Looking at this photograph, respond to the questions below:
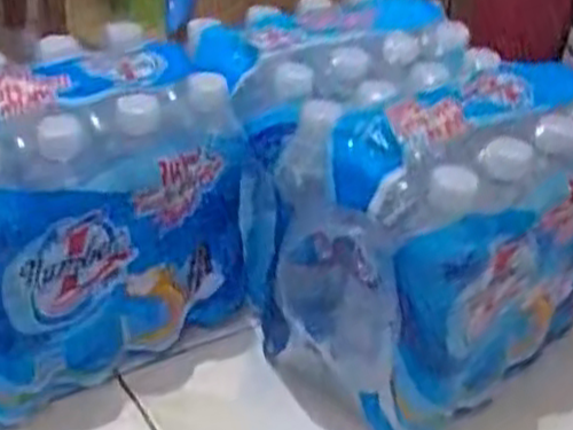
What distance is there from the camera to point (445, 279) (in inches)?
22.58

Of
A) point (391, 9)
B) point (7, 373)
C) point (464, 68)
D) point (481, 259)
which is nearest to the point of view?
point (481, 259)

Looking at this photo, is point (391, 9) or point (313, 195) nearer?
point (313, 195)

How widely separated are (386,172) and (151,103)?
0.185 metres

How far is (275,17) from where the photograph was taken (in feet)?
2.573

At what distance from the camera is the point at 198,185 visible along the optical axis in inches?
25.72

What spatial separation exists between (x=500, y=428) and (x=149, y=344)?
287 mm

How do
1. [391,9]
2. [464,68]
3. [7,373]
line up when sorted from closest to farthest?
[7,373], [464,68], [391,9]

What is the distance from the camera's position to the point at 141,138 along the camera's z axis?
0.630 metres

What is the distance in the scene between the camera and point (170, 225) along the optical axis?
0.656m

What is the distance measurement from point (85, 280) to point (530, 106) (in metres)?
0.361

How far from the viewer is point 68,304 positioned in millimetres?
622

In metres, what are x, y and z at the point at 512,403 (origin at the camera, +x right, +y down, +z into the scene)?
(0.180, 0.150, 0.681)

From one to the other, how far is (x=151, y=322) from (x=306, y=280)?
0.131m

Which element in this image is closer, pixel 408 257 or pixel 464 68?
pixel 408 257

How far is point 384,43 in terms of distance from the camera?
767 mm

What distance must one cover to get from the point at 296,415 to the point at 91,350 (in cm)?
17.2

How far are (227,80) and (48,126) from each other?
0.531ft

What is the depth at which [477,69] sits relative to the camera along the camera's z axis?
0.716 metres

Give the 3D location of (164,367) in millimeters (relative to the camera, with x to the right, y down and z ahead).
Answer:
(-103, 128, 715)

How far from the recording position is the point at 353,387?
65.4 cm

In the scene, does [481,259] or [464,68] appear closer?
[481,259]

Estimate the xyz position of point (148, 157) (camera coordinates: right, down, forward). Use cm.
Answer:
(-10.2, -4.2, 63.0)
